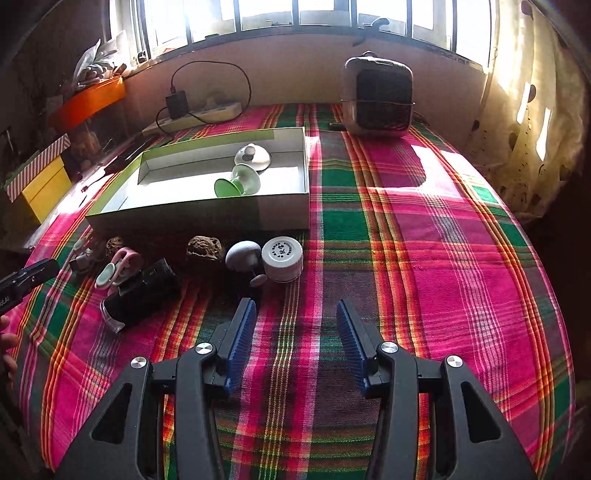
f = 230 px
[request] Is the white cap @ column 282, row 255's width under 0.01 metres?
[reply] no
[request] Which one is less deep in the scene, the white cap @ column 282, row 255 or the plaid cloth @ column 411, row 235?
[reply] the white cap
